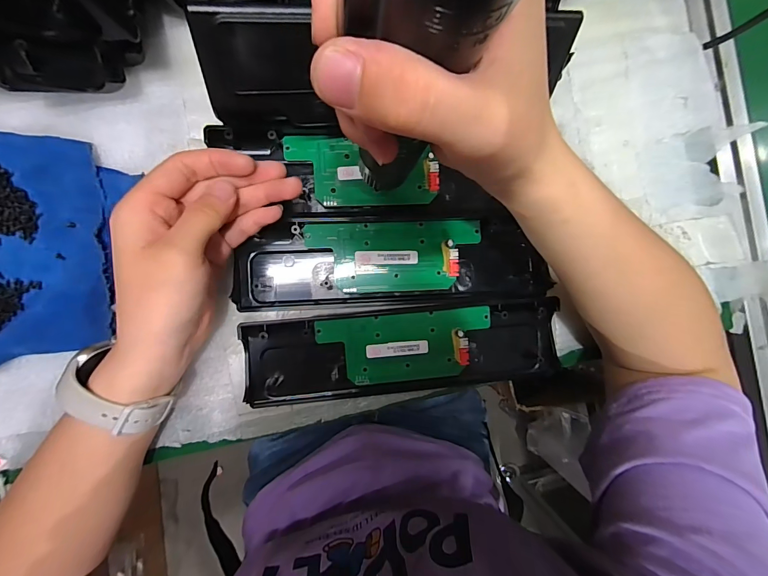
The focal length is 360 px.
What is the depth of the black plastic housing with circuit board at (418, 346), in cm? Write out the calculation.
Opposite edges: (246, 367), (553, 336)
Physical size ≈ 24.6 cm
Apparent size = √((553 − 246)² + (367 − 336)²) = 309 px
Depth = focal length × physical size / apparent size = 360 × 24.6 / 309 = 28.7 cm
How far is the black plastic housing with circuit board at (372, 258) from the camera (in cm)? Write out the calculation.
Opposite edges: (232, 270), (538, 254)
Physical size ≈ 24.0 cm
Apparent size = √((538 − 232)² + (270 − 254)²) = 306 px
Depth = focal length × physical size / apparent size = 360 × 24.0 / 306 = 28.2 cm
